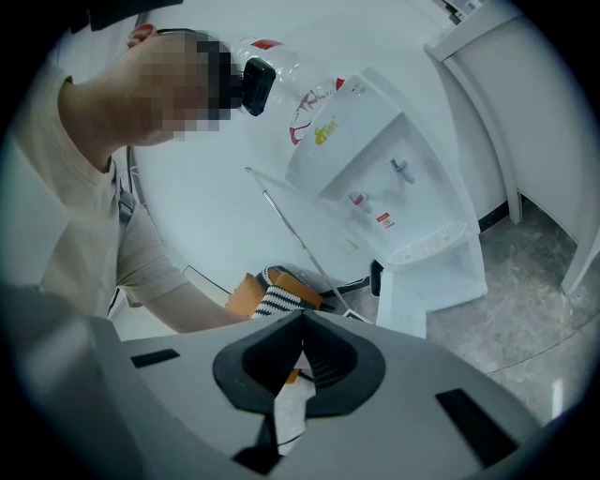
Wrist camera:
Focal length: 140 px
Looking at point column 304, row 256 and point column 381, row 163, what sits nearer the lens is point column 381, row 163.
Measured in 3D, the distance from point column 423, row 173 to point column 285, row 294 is 923 mm.
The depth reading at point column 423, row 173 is 226 mm.
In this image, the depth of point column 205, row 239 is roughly 1373 mm.
